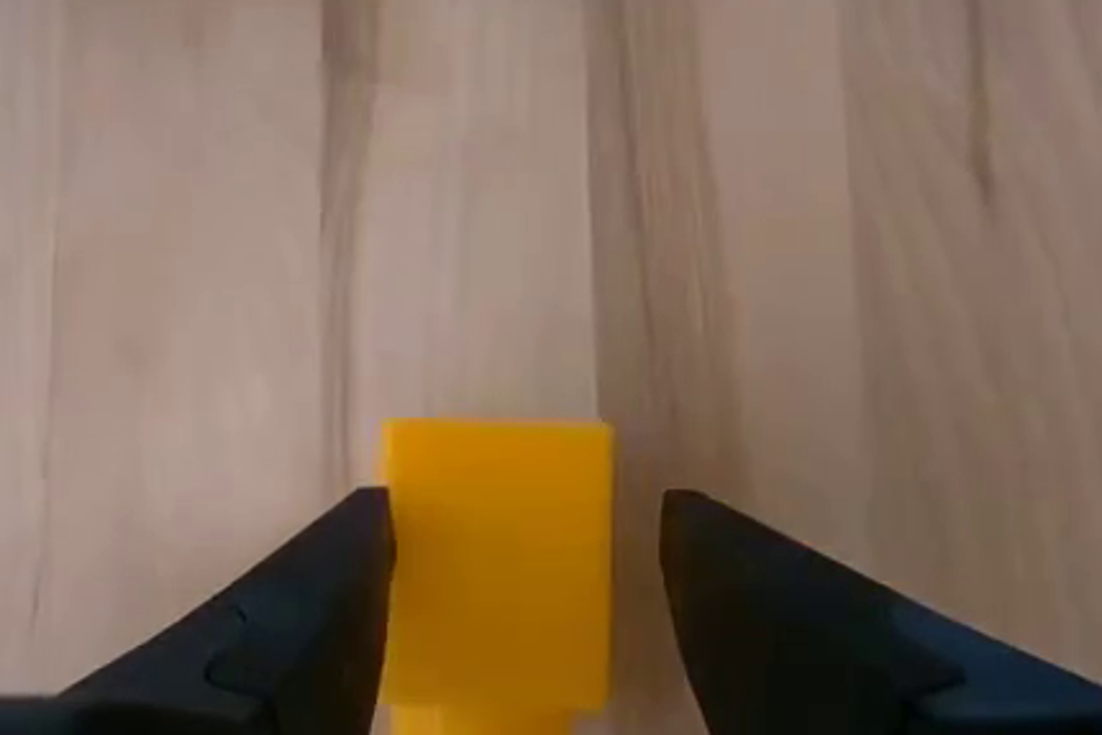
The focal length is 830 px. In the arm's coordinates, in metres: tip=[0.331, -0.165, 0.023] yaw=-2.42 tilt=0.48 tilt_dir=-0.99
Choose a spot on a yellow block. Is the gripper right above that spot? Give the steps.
Yellow block: pixel (498, 485)
Spot straight below the gripper: (521, 538)
Error right in the image: about -0.003 m
Error up in the image: about 0.007 m
Image right, in the arm's axes = (cos(yaw), sin(yaw)) = (cos(-2.42), sin(-2.42)) = (-0.751, -0.661)
Image up, in the arm's axes = (-sin(yaw), cos(yaw)) = (0.661, -0.751)
Move = error right * image right + error up * image up = -0.003 * (-0.751, -0.661) + 0.007 * (0.661, -0.751) = (0.007, -0.003) m
New position = tip + move = (0.331, -0.165) + (0.007, -0.003) = (0.338, -0.168) m
Length of the move = sqrt(0.007^2 + (-0.003)^2) = 0.008 m
Lined up (within 0.02 m)? 0.008 < 0.02, so yes
